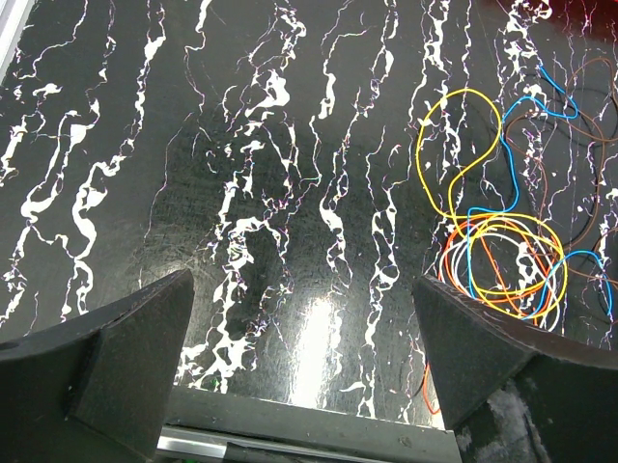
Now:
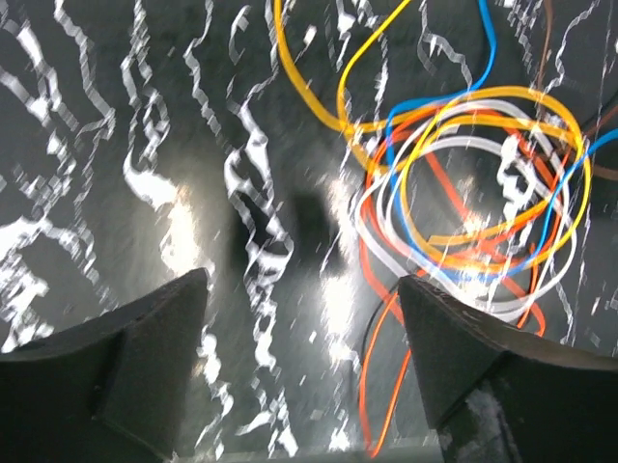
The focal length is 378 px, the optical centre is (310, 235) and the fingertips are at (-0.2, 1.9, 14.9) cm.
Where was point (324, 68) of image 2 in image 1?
[433, 181]
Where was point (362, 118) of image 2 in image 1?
[448, 211]
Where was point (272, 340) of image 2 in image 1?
[375, 330]
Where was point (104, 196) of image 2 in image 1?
[305, 215]
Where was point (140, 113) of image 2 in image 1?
[334, 180]
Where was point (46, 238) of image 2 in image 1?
[266, 230]
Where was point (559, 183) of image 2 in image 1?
[550, 273]
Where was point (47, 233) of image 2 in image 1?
[268, 227]
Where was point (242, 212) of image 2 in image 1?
[376, 245]
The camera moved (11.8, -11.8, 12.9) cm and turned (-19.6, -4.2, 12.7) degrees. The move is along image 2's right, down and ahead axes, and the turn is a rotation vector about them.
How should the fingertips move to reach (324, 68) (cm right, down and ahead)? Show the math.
Match in image 1: (433, 181)
Lens distortion: small
Corrected for the turn = (433, 181) rotated by (19.6, 4.2, -12.7) degrees = (450, -2)
Parallax in x = 450 - 324 = 126 px
Pixels from centre = 450 - 310 = 140 px
Depth = (focal length × move right - pixels from centre × move ahead) / parallax = (378 × 11.8 - 140 × 12.9) / 126 = (4460.4 - 1806) / 126 = 2654.4 / 126 = 21.1 cm
Right of the camera = (x - centre x) × depth / focal length = (324 - 310) × 21.1 / 378 = 0.8 cm
Down from the camera = (y - centre y) × depth / focal length = (68 - 235) × 21.1 / 378 = -9.3 cm
From the fingertips = (right, down, depth) - fingertips = (0.8, -9.3, 21.1) - (-0.2, 1.9, 14.9) = (1.0, -11.2, 6.2) cm
If I closed now, would that point be between the fingertips? no
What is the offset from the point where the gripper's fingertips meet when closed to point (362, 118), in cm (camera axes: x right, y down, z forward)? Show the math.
Match in image 1: (448, 211)
Lens distortion: small
Corrected for the turn = (448, 211) rotated by (19.6, 4.2, -12.7) degrees = (471, 32)
Parallax in x = 471 - 362 = 109 px
Pixels from centre = 471 - 310 = 161 px
Depth = (focal length × move right - pixels from centre × move ahead) / parallax = (378 × 11.8 - 161 × 12.9) / 109 = (4460.4 - 2076.9) / 109 = 2383.5 / 109 = 21.9 cm
Right of the camera = (x - centre x) × depth / focal length = (362 - 310) × 21.9 / 378 = 3.0 cm
Down from the camera = (y - centre y) × depth / focal length = (118 - 235) × 21.9 / 378 = -6.8 cm
From the fingertips = (right, down, depth) - fingertips = (3.0, -6.8, 21.9) - (-0.2, 1.9, 14.9) = (3.2, -8.7, 7.0) cm
If I closed now, would that point be between the fingertips? no
